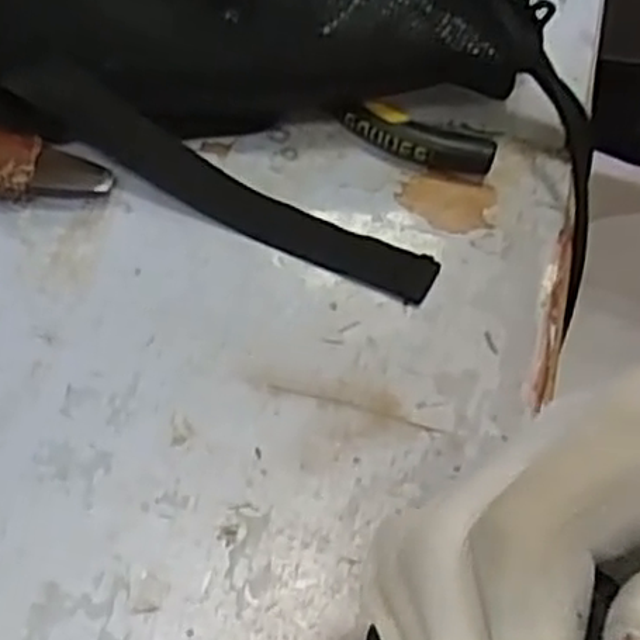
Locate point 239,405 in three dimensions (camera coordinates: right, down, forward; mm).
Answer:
(-31, 33, 337)

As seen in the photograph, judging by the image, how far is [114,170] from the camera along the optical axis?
39.9cm

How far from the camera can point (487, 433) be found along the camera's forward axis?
0.346 meters

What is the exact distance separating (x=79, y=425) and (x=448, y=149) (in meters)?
0.209

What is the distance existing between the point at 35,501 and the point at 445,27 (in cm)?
28.1

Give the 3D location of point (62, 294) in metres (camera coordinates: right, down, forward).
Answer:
(-0.105, -0.010, 0.356)

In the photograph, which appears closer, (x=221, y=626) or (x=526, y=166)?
(x=221, y=626)

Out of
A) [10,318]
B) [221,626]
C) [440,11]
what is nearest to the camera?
[221,626]

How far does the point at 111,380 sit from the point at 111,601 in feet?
0.292

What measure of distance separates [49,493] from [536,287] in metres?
0.219

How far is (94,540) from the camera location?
0.972 feet

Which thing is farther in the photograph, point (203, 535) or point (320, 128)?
point (320, 128)

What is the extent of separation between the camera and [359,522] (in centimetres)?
31.5

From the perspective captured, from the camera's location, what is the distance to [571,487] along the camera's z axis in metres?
0.179

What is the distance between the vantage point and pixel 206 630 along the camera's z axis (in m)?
0.283

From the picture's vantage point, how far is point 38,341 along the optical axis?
0.342 m

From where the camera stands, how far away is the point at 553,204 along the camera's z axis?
0.426 m

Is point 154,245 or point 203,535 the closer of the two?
point 203,535

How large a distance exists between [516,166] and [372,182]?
71 mm

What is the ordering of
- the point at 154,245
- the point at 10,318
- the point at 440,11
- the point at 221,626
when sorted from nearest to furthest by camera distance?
the point at 221,626 → the point at 10,318 → the point at 154,245 → the point at 440,11

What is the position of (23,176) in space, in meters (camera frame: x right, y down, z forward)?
(-0.125, -0.060, 0.373)

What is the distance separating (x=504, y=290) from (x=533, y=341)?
27mm

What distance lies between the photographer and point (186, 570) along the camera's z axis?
295mm
